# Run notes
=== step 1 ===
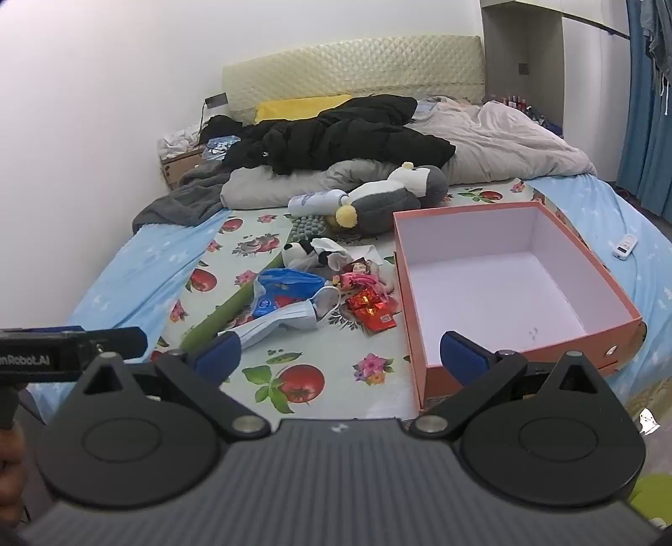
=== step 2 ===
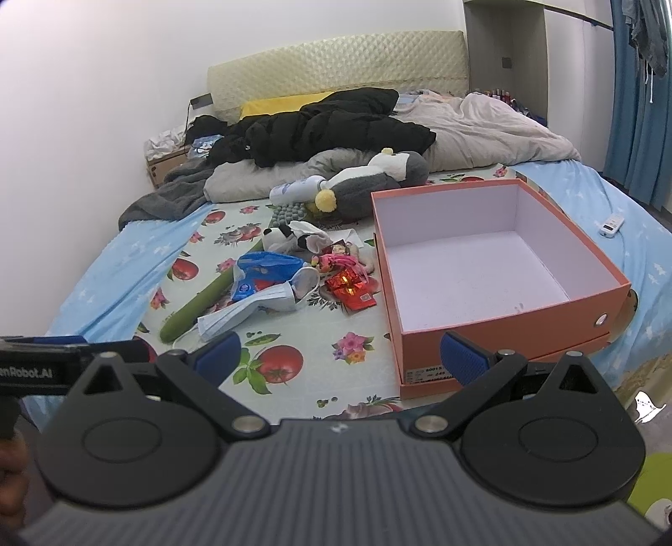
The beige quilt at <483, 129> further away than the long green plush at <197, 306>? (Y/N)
Y.

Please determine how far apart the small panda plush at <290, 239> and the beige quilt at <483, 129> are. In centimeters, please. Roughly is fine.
~83 centimeters

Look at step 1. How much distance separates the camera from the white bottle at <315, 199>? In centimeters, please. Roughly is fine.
About 72 centimeters from the camera.

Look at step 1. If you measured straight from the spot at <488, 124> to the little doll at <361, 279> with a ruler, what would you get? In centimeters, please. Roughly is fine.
Best guess: 107 centimeters.

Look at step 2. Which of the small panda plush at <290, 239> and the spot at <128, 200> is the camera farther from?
My answer is the spot at <128, 200>.

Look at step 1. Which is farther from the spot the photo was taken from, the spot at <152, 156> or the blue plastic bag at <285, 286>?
The spot at <152, 156> is further.

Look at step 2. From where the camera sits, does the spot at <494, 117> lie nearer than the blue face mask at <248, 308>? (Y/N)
N.

